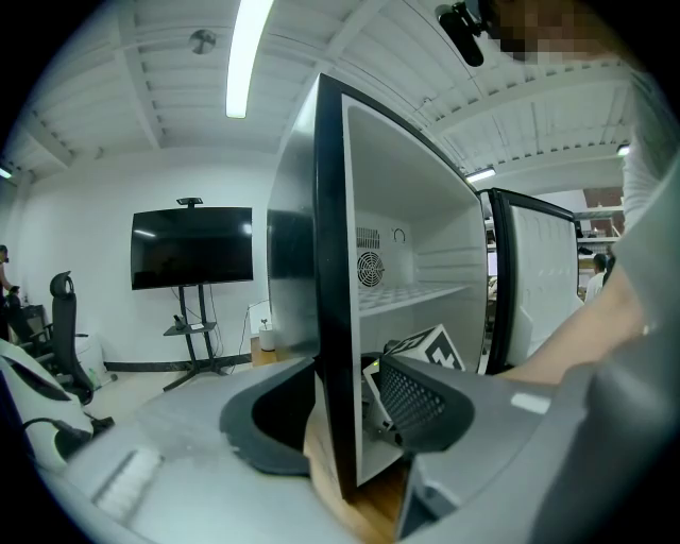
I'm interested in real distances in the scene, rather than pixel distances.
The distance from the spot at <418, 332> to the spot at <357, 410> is 41.8 cm.
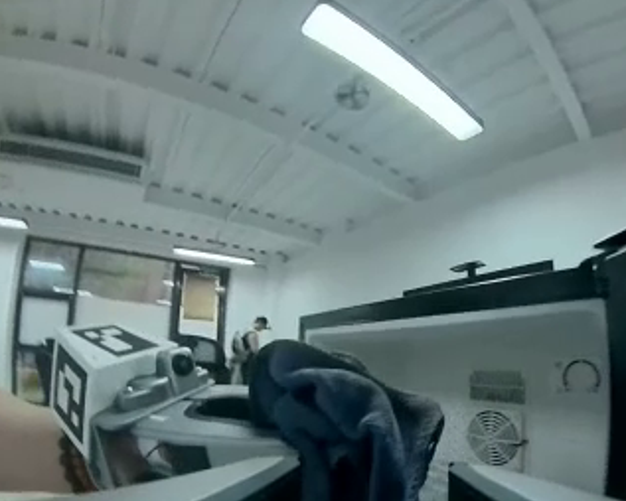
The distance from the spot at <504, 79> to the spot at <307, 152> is 158.8 cm.
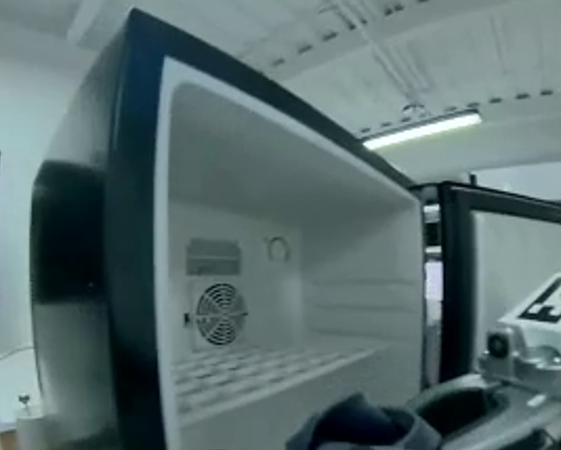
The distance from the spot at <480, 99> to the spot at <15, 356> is 405.5 cm.
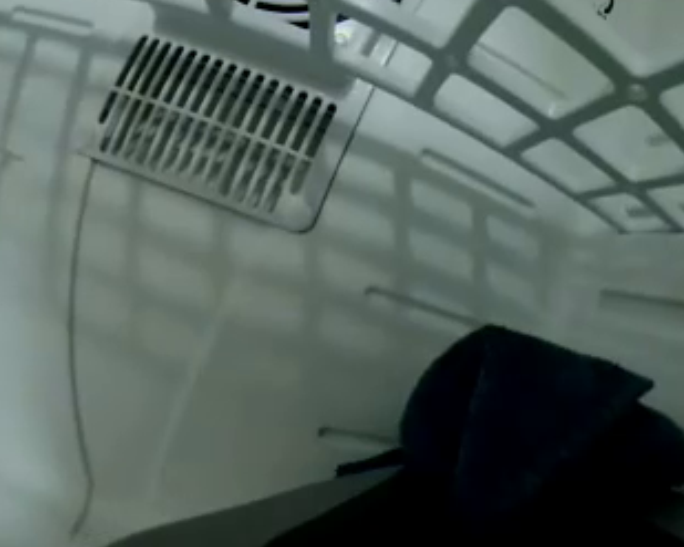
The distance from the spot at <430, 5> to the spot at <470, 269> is 11.5 cm.
